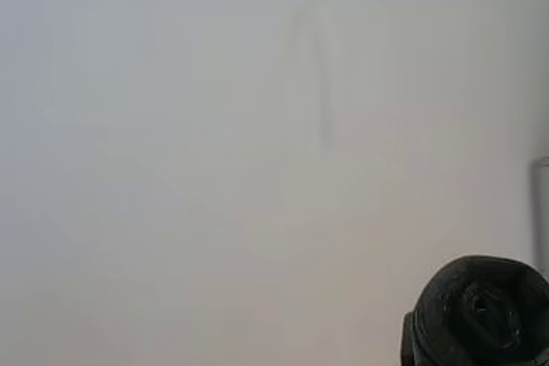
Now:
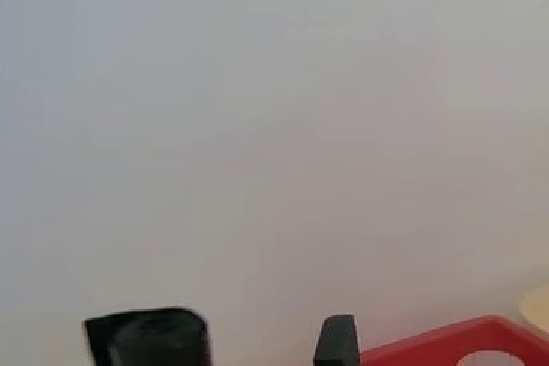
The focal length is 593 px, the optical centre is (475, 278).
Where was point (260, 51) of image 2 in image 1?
out of view
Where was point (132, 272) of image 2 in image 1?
out of view
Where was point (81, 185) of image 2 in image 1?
out of view
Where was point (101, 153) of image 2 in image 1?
out of view
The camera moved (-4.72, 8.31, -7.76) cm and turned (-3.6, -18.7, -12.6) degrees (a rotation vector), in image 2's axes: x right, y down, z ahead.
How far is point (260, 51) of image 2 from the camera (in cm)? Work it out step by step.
Match in image 1: out of view, so can't triangulate
Depth by eye ≈ 41.6 cm
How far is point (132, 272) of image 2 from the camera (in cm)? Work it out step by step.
Match in image 1: out of view, so can't triangulate
Depth by eye ≈ 40.1 cm
